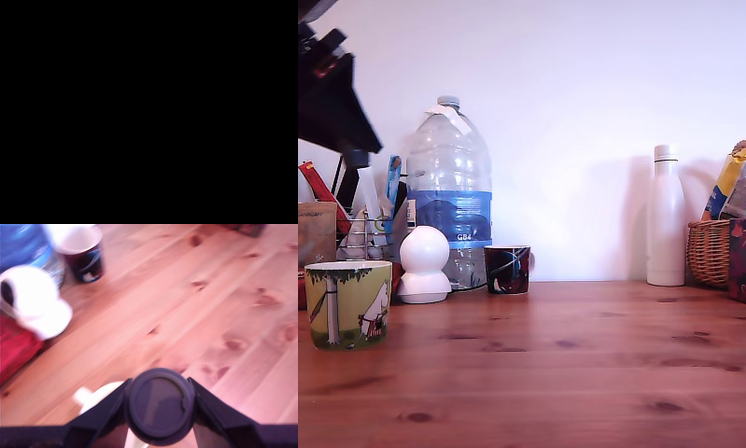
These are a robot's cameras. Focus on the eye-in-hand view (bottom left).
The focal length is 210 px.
Input: Distance from camera to the coffee cup at (x=95, y=397): does it exceed 50 cm? Answer yes or no.
Output: No
Input: From the camera's point of view, is the spot at pixel (x=141, y=395) more than 20 cm away? Answer yes or no.
Output: No
Input: What distance separates the dark round coffee capsule at (x=159, y=403) from the camera, in centimeters?
Output: 9.5 cm
Input: Looking at this photo, is the spot at pixel (x=198, y=328) or the spot at pixel (x=247, y=257) farther from where the picture was taken?
Output: The spot at pixel (x=247, y=257)
Input: Distance of the spot at pixel (x=142, y=331) from the lens, in centimeters?
Output: 37.0 cm
Input: Estimate the true distance between the spot at pixel (x=198, y=328) and the spot at pixel (x=75, y=276). In centimeters, please.
Output: 25.9 cm
